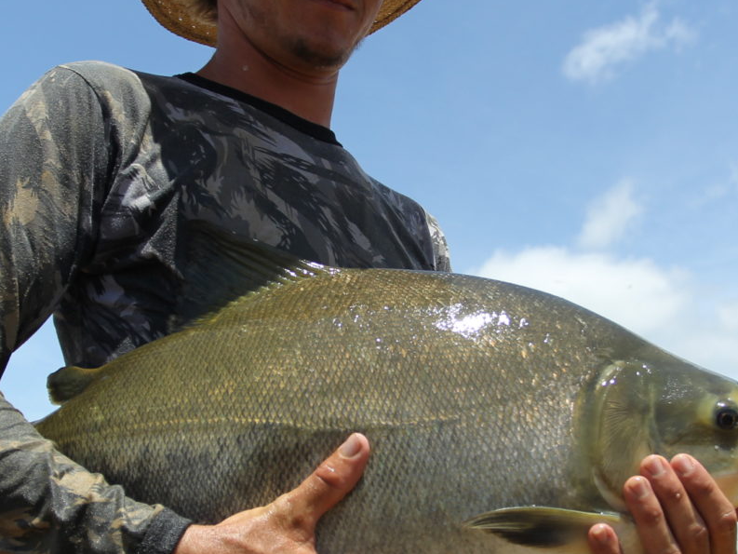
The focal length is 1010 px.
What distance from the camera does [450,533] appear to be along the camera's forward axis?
170 centimetres

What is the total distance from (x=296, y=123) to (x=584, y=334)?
0.83 meters

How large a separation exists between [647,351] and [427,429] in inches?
21.7

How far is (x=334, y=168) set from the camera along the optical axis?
7.74 ft

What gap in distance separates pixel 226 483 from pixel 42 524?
1.08ft

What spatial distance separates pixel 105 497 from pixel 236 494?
0.82 feet

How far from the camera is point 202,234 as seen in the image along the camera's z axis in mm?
1969

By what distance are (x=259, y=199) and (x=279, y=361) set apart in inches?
17.4

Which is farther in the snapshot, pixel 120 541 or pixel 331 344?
pixel 331 344

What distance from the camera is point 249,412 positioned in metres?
1.77

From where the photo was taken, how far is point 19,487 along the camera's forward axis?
1485mm

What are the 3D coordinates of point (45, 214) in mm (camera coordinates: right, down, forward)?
(-571, -108, 1791)

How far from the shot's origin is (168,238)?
1.98 meters

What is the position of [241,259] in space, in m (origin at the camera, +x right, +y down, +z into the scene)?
(-0.25, -0.03, 1.97)

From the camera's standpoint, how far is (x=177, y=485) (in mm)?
1716

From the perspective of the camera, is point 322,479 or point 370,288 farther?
point 370,288

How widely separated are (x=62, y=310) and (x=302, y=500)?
0.76 metres

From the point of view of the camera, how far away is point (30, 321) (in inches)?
71.4

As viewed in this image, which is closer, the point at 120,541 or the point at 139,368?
the point at 120,541

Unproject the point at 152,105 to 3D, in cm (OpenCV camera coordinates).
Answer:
(-45, -35, 210)

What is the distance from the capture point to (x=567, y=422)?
1.88 metres
